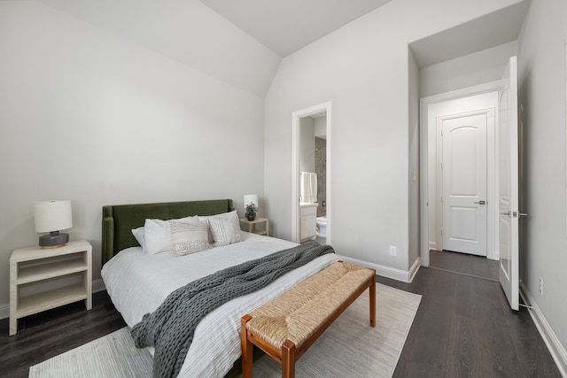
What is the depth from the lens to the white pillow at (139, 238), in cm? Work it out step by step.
Edges: (142, 226), (142, 249)
Real size across the line of sight ≈ 25.4 cm
Size in pixels = 249 - 226 = 23 px
Focal length ≈ 220 px
Depth = focal length × real size / size in pixels = 220 × 25.4 / 23 = 243.0 cm
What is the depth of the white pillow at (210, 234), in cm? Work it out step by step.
Edges: (200, 216), (212, 244)
Real size across the line of sight ≈ 37.7 cm
Size in pixels = √((212 - 200)² + (244 - 216)²) = 30 px
Depth = focal length × real size / size in pixels = 220 × 37.7 / 30 = 276.5 cm
